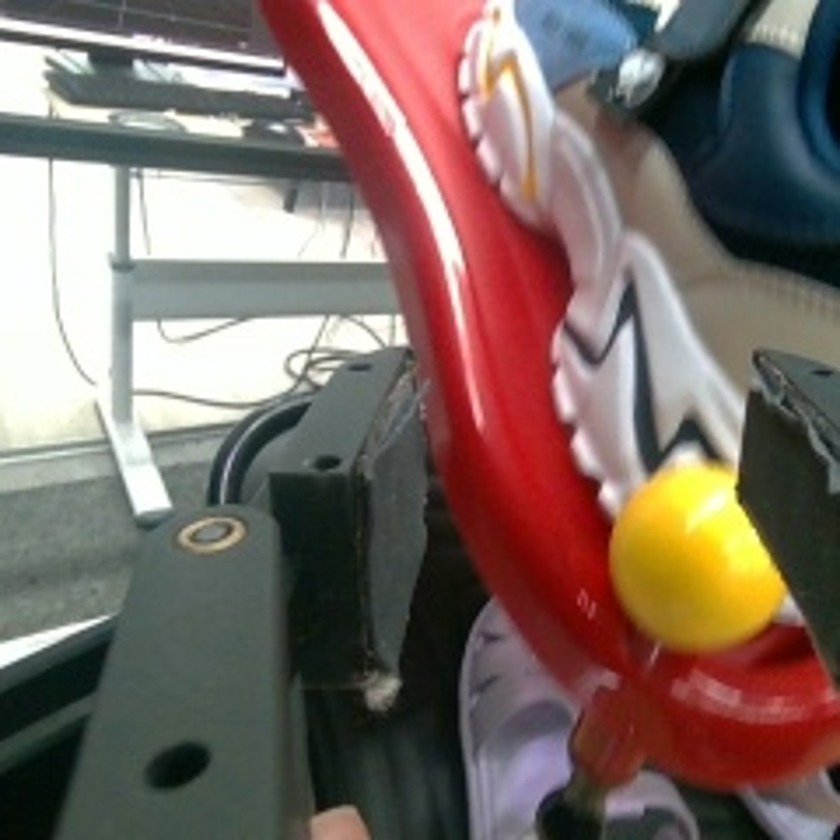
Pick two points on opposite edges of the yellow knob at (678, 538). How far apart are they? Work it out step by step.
Actual span ~ 3.2 cm
Endpoints: (651, 477), (727, 650)
Span in pixels = sqrt((727 - 651)**2 + (650 - 477)**2) = 189 px
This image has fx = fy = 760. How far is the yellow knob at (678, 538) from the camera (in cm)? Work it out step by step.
Depth = focal length * actual span / span in pixels = 760 * 3.2 / 189 = 12.9 cm
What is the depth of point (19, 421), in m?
1.65
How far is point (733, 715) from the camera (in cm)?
14.7
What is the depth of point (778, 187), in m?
0.13
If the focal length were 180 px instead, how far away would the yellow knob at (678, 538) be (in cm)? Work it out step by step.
Depth = focal length * actual span / span in pixels = 180 * 3.2 / 189 = 3.0 cm
